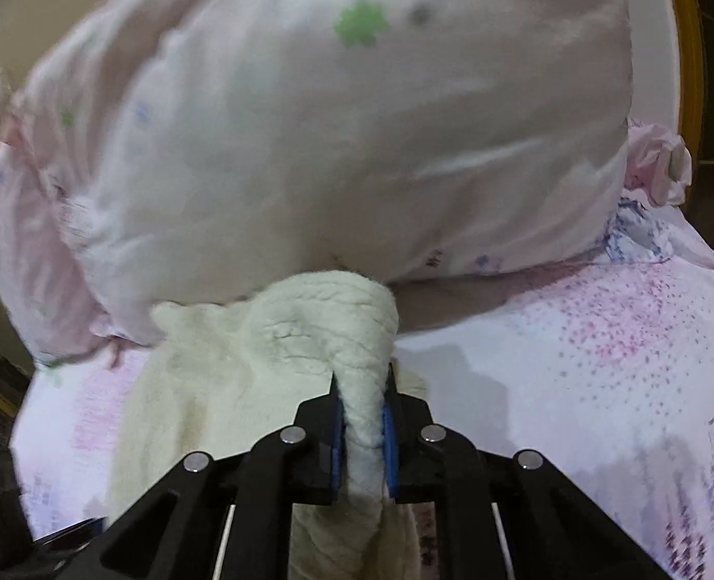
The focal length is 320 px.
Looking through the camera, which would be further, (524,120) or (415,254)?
(415,254)

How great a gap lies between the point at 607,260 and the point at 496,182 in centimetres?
14.6

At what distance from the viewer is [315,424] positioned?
0.263ft

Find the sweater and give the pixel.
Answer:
(283, 351)

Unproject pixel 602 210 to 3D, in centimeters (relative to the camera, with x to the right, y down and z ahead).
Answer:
(16.9, -5.7, 16.7)

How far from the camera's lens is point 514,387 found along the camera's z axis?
0.169 metres

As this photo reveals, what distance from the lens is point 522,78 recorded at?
106mm

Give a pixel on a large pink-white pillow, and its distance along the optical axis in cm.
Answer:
(339, 140), 12.9 cm

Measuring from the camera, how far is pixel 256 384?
0.143 m

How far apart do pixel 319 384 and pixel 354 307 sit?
0.174 ft

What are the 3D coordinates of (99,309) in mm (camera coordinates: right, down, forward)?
(-355, 24, 332)

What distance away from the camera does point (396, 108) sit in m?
0.118

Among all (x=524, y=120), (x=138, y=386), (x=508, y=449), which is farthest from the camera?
(x=138, y=386)

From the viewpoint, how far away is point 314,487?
0.202ft

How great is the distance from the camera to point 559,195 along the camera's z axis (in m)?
0.154

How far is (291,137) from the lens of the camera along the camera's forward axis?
129 millimetres

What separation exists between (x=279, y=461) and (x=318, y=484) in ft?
0.034

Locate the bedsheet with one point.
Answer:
(597,372)

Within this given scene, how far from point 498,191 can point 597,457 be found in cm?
15.7

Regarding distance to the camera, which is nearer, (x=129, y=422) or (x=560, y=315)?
(x=129, y=422)
